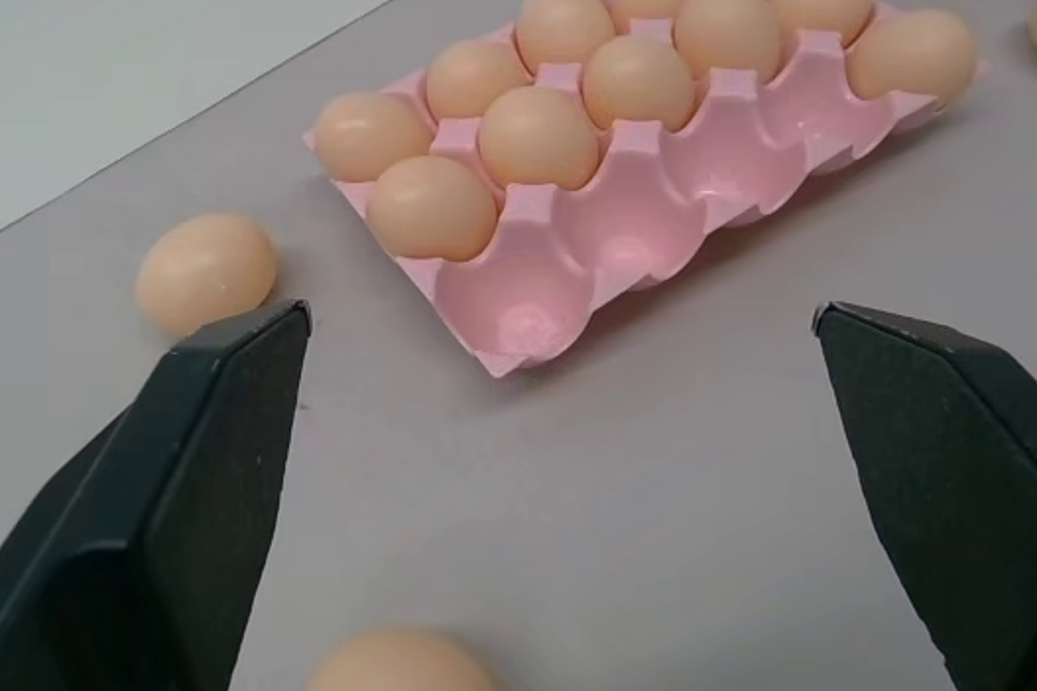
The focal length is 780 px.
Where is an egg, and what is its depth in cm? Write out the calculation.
Location: (207, 270)
Opposite edges: (137, 297), (272, 244)
Size in the image = √((272 − 137)² + (297 − 244)²) = 145 px
Real size ≈ 4.6 cm
Distance from the camera = focal length × real size / size in the image = 780 × 4.6 / 145 = 24.7 cm
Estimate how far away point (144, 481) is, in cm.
6.3
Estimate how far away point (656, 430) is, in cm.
22.8
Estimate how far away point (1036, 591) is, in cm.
6.5
